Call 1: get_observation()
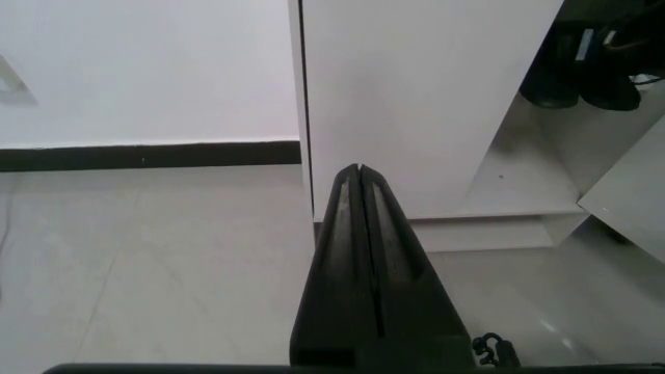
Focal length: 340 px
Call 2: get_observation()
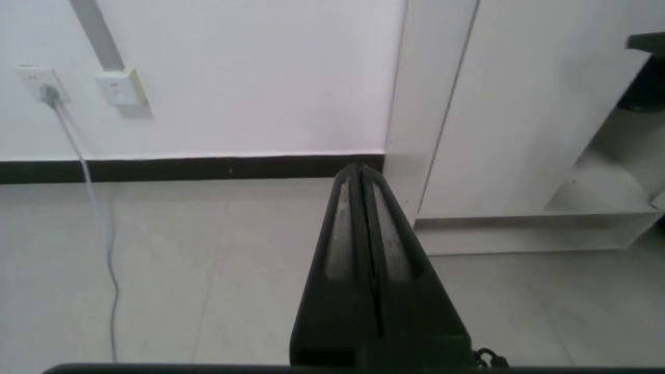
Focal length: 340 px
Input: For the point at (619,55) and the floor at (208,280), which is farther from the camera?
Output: floor at (208,280)
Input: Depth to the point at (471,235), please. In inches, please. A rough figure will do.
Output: 23
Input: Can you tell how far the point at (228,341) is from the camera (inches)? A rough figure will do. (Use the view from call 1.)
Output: 18
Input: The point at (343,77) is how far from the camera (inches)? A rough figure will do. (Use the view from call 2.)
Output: 22
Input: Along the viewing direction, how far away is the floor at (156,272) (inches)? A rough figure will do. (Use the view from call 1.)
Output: 20
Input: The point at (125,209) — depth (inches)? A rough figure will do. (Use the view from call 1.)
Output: 23
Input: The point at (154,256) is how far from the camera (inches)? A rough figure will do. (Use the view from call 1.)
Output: 21
